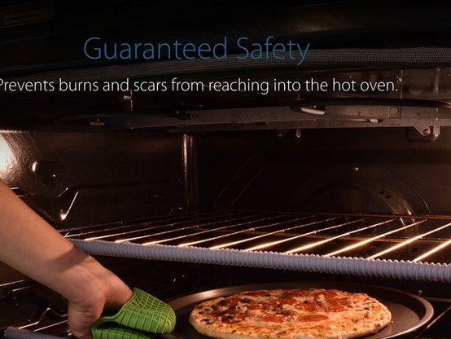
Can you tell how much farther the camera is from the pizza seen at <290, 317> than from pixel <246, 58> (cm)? 29.1
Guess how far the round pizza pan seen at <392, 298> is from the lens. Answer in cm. 136.5
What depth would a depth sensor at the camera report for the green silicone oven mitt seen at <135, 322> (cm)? 118.1
